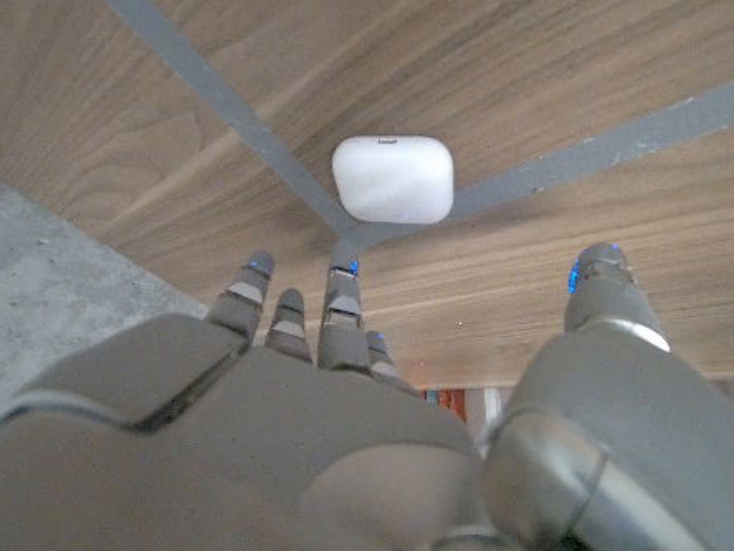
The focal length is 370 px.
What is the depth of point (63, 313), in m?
0.294
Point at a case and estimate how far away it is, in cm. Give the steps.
Location: (392, 177)
Edges: (334, 180), (453, 180)
Apparent size = 453 − 334 = 119 px
Real size ≈ 5.8 cm
Distance from the camera = focal length × real size / apparent size = 370 × 5.8 / 119 = 18.0 cm
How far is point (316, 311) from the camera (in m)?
0.343
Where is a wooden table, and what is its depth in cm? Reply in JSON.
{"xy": [648, 58], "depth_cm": 13.1}
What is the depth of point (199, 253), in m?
0.303
